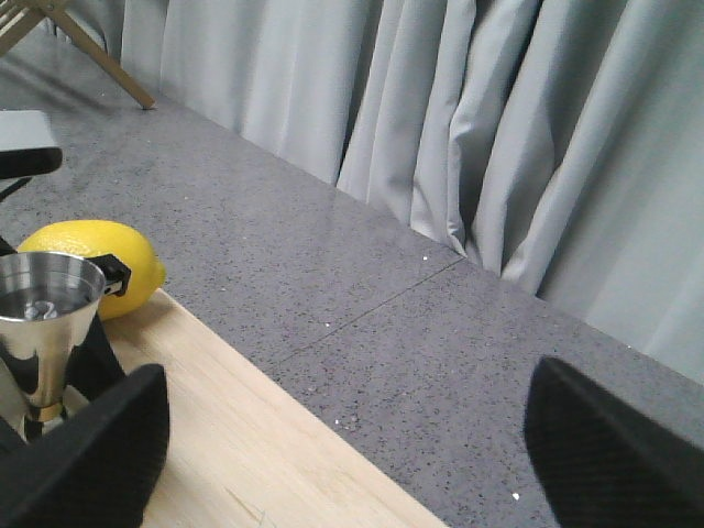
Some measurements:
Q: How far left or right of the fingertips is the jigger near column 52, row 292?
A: Just about 12.0cm to the left.
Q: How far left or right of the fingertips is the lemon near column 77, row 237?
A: Just about 16.7cm to the left.
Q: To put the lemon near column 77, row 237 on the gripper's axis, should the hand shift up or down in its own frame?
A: Move the gripper down.
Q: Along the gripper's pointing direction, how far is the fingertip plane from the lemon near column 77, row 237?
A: Roughly 21.7cm.
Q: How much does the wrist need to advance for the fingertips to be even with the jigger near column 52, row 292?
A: Around 10.0cm to go.
